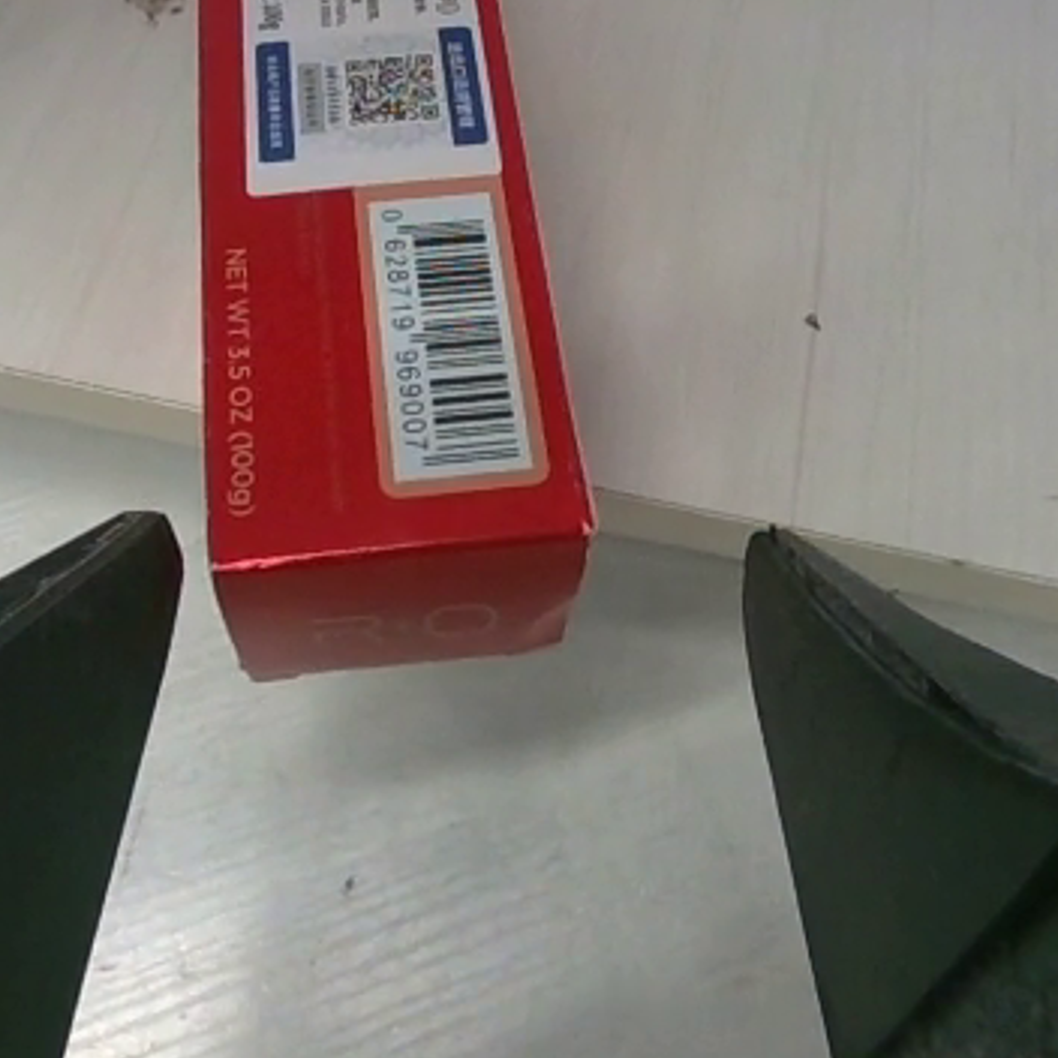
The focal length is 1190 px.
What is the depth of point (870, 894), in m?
0.100
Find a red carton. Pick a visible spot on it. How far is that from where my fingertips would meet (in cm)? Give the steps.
Where the fingertips would meet: pixel (455, 552), depth ~ 14.9 cm
Red carton: pixel (398, 491), depth ~ 14.3 cm
Ahead = object depth - fingertip depth = 14.3 - 14.9 = -0.6 cm
Right of the fingertips ~ -0.7 cm
Down from the fingertips ~ -0.8 cm
Total distance = sqrt(ahead**2 + right**2 + down**2) = sqrt((-0.6)**2 + (-0.7)**2 + (-0.8)**2) = 1.2 cm
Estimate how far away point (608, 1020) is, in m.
0.212
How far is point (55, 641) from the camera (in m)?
0.111
